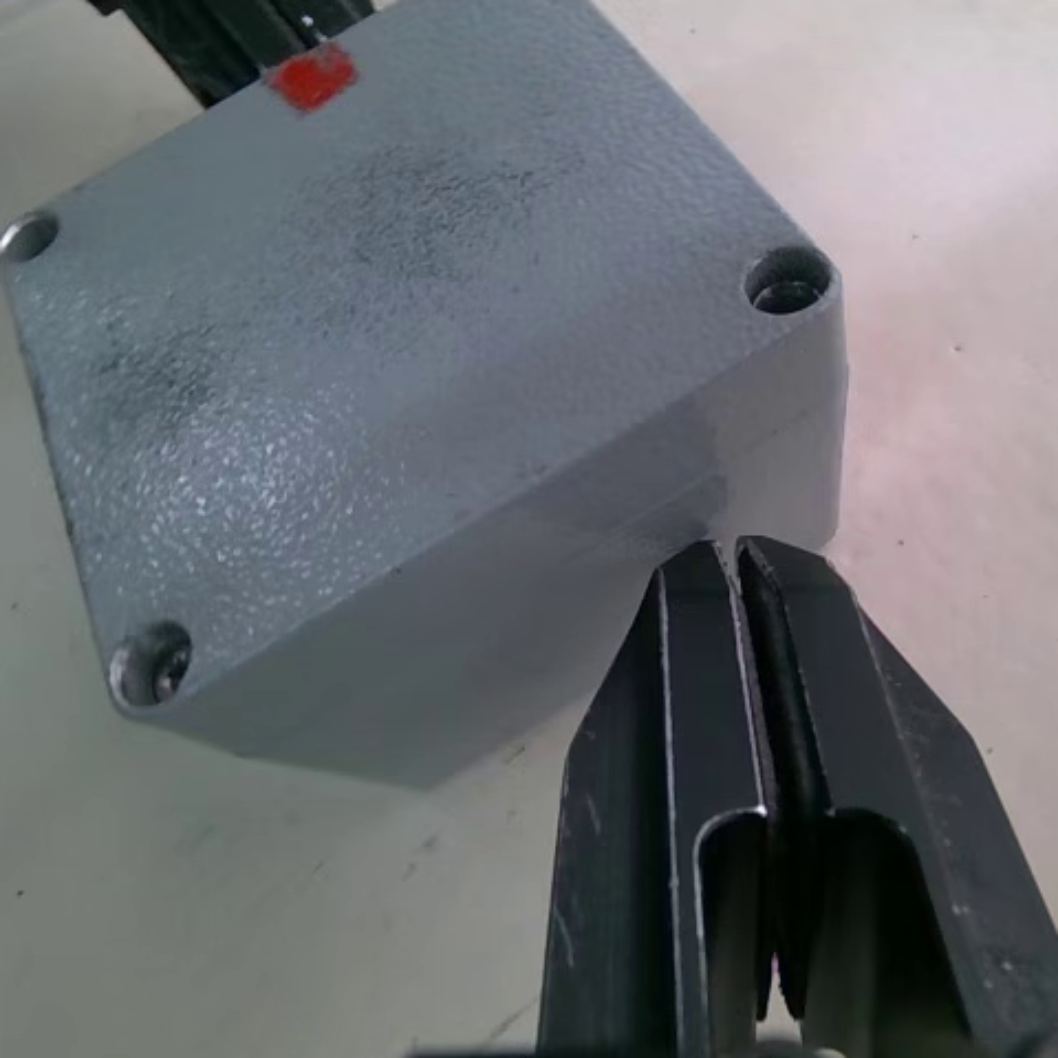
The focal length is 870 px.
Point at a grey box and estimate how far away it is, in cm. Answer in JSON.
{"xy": [408, 358], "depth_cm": 8.6}
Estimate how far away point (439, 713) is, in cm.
10.7
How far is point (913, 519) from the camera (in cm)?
13.5
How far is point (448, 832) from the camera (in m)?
0.131
